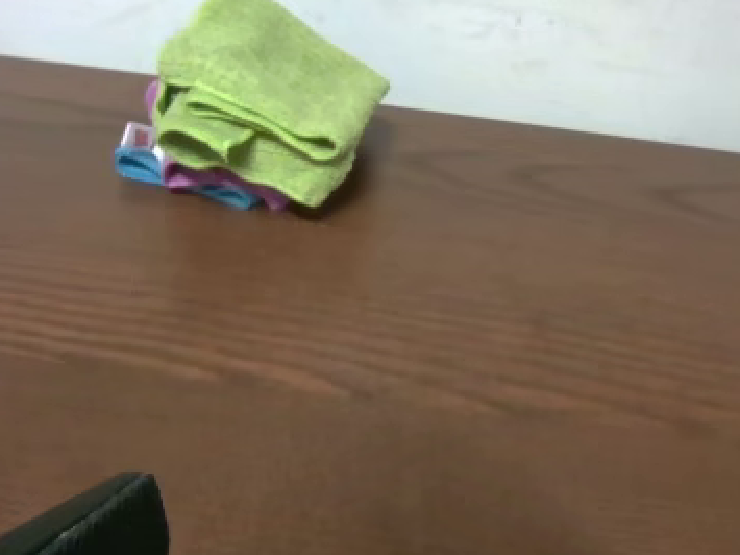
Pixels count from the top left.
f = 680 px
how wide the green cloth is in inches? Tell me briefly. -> roughly 5.1 inches
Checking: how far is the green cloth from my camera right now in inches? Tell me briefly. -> Somewhere near 16.2 inches.
